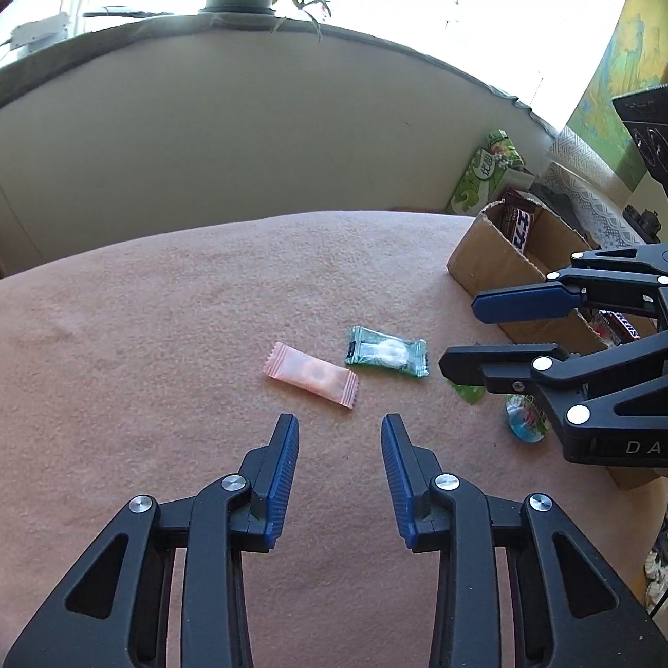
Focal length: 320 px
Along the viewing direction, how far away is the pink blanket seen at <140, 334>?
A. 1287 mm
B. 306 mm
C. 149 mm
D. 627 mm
C. 149 mm
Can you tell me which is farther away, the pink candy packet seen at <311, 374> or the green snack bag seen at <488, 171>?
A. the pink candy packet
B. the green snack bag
B. the green snack bag
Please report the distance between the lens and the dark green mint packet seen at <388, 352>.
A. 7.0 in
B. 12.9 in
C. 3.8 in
A. 7.0 in
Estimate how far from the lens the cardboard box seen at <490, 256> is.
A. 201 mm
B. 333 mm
A. 201 mm
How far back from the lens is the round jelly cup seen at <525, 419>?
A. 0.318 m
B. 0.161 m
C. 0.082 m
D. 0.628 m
B. 0.161 m
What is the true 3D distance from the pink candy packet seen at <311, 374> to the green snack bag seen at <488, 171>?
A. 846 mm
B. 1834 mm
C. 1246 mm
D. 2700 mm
A. 846 mm
